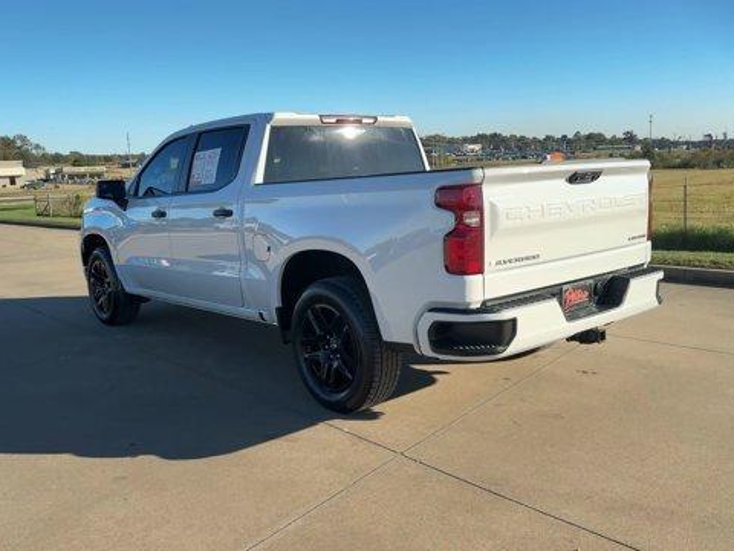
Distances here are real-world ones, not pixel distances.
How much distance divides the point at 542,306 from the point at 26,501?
281 cm

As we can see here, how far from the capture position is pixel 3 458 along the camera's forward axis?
3.78m

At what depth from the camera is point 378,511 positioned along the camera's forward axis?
10.2 feet

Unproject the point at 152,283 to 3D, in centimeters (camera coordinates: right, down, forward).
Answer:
(-197, 8, 614)

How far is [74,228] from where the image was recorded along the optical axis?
776 inches

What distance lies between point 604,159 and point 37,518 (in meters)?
3.74

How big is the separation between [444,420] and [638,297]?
4.74 ft

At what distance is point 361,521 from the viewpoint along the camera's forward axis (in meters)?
3.03

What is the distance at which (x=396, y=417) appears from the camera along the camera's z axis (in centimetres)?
423

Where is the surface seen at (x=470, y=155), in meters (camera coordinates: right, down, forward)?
(1.03, -1.20, 6.79)

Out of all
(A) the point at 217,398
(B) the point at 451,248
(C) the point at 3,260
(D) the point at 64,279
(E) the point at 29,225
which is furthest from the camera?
(E) the point at 29,225

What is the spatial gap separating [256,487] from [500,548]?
4.10 ft

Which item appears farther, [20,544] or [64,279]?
[64,279]

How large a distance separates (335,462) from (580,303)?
1681 mm

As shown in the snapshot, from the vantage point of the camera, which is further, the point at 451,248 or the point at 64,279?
the point at 64,279

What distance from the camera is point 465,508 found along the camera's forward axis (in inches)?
122

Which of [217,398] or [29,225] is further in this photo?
[29,225]

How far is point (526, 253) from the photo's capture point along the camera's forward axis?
3641 millimetres

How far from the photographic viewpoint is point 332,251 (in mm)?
4112

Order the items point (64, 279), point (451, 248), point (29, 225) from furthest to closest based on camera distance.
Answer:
point (29, 225) → point (64, 279) → point (451, 248)

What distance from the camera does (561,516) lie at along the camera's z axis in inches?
118

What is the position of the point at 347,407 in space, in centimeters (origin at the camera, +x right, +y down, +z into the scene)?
(-12, 82, 418)

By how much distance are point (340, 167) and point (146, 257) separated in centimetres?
210
